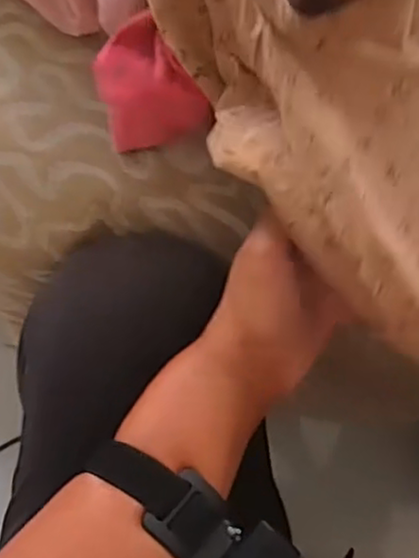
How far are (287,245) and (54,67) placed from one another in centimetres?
21.5

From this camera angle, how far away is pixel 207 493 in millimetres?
337

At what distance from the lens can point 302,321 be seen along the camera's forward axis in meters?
0.384

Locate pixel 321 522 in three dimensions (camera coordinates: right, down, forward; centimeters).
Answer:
(20.4, 44.6, 122.0)

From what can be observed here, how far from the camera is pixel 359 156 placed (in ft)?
1.061

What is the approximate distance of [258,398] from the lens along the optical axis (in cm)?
36.1

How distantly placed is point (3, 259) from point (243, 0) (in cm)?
24.5

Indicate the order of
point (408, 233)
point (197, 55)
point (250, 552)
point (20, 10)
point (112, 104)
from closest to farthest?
point (408, 233) → point (250, 552) → point (197, 55) → point (112, 104) → point (20, 10)

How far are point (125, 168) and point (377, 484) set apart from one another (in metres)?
0.931

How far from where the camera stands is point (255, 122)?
363 millimetres

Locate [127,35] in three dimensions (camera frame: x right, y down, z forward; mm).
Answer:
(-47, -143, 425)

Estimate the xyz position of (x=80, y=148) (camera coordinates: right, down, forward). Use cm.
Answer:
(-8.3, -8.4, 46.5)

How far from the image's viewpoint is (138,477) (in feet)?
1.111

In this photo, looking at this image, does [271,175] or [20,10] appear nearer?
[271,175]

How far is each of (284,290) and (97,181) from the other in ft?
0.528

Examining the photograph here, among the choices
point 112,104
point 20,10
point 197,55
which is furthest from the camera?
point 20,10

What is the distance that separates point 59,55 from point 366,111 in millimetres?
232

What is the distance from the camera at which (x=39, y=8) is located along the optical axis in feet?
1.537

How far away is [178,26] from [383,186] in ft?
0.501

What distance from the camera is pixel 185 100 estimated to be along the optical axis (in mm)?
432

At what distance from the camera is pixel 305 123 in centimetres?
32.8

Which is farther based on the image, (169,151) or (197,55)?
(169,151)

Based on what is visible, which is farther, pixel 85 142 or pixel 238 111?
pixel 85 142
